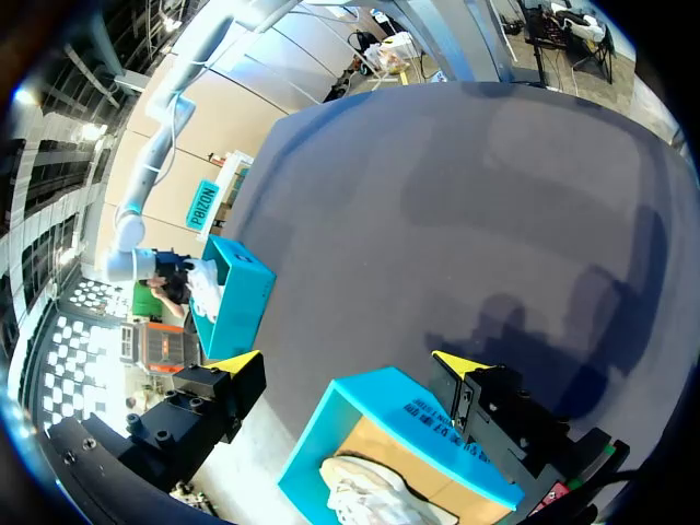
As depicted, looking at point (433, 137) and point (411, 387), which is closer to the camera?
point (411, 387)

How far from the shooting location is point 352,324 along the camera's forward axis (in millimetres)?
430

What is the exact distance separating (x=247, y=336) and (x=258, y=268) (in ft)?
0.681

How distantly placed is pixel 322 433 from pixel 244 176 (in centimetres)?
229.6

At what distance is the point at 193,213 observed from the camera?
1.539 meters

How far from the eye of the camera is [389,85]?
5.477 ft

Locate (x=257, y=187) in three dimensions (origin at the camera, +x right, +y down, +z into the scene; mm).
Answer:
(-387, -344, 896)

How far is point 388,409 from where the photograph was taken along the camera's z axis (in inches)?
8.99

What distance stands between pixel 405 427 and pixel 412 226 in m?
0.315

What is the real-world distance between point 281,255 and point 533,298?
1.967ft

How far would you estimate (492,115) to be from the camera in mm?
316

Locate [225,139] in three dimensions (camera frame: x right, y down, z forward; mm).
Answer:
(-1200, -1263, 1786)

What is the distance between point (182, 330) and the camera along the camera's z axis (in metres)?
3.068

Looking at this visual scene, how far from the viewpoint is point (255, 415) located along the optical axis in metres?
0.574

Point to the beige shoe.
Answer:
(365,498)

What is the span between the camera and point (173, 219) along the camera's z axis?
1.929 meters

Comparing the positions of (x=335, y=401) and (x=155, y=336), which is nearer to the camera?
(x=335, y=401)
